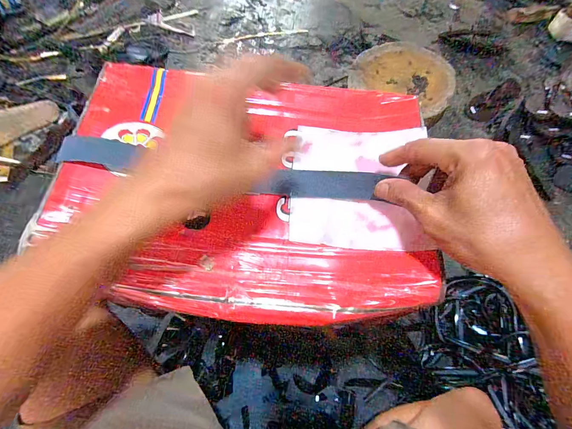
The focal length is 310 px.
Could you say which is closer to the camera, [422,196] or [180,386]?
[422,196]

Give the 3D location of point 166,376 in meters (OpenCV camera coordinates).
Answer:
(-0.175, 0.238, 0.457)

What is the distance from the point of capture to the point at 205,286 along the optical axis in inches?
10.69

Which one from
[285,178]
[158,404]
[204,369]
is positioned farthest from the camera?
[204,369]

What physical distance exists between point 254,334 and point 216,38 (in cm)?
106.2

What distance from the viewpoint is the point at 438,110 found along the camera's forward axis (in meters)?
0.97

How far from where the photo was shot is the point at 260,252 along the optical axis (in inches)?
11.53

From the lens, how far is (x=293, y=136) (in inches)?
13.25

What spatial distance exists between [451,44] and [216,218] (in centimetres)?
132.8

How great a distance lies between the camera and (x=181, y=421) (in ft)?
1.47

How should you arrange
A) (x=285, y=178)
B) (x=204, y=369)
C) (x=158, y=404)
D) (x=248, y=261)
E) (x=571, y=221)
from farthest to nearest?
(x=571, y=221) > (x=204, y=369) > (x=158, y=404) > (x=285, y=178) > (x=248, y=261)

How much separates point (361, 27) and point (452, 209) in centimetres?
124.6

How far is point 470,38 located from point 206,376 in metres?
1.43

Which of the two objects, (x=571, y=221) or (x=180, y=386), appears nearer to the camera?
(x=180, y=386)

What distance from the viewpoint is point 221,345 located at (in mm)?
550

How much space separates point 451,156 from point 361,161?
4.56 inches

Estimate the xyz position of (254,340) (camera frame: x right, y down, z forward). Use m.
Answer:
(-0.061, 0.240, 0.597)

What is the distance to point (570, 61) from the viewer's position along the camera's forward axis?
1076 mm

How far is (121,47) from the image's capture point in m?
1.02

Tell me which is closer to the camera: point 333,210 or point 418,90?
point 333,210

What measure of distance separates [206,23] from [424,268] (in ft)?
4.18

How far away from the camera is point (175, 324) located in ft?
1.59

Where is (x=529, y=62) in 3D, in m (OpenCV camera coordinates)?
(0.884, -0.551, 1.134)
